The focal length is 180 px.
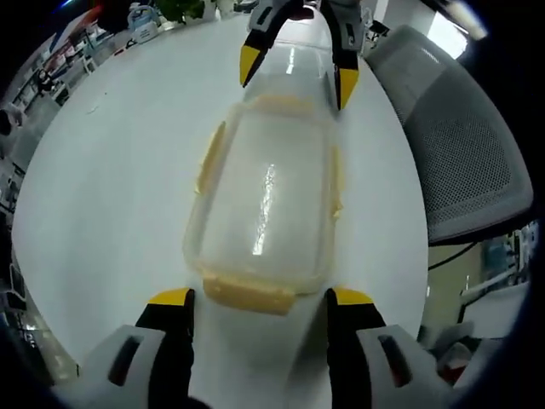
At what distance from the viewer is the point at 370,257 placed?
133 mm

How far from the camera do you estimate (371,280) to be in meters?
0.127

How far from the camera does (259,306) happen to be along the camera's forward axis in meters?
0.120

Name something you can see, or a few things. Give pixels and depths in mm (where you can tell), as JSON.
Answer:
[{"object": "round white table", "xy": [111, 169]}, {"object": "clear rectangular plastic food container", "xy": [263, 197]}, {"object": "long-side yellow latches", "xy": [209, 158], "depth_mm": 163}, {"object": "near-end yellow latch", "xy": [247, 294], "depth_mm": 122}, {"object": "grey mesh office chair", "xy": [465, 161]}]

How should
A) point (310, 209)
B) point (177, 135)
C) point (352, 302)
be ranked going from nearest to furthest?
1. point (352, 302)
2. point (310, 209)
3. point (177, 135)

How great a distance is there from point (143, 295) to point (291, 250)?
0.138m

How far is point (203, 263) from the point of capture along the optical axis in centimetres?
13.0

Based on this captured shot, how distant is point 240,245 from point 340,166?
117 mm

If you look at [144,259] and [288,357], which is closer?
[288,357]

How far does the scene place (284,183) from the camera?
15.5 cm

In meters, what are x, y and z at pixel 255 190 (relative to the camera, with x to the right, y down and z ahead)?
(-0.012, -0.014, 0.152)

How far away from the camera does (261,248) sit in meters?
0.136

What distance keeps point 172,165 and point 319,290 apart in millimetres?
176

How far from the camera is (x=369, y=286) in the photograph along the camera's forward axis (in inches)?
4.92

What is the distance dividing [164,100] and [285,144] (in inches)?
7.83

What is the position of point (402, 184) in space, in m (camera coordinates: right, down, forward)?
(0.147, -0.025, 0.159)

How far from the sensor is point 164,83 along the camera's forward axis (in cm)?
22.1

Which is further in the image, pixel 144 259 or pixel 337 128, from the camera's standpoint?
pixel 337 128
